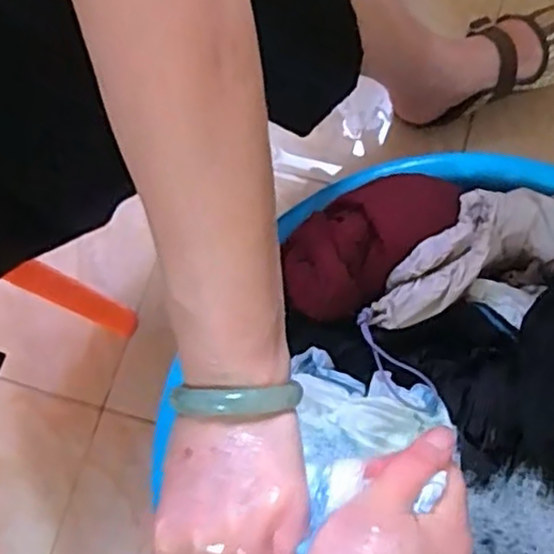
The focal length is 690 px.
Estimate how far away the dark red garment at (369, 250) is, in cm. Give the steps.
Edges: (289, 310), (427, 176)
Actual size ~ 15.2 cm
Apparent size = sqrt((427 - 289)**2 + (310 - 176)**2) = 192 px
Distance from the camera = focal length * actual size / apparent size = 690 * 15.2 / 192 = 54.6 cm
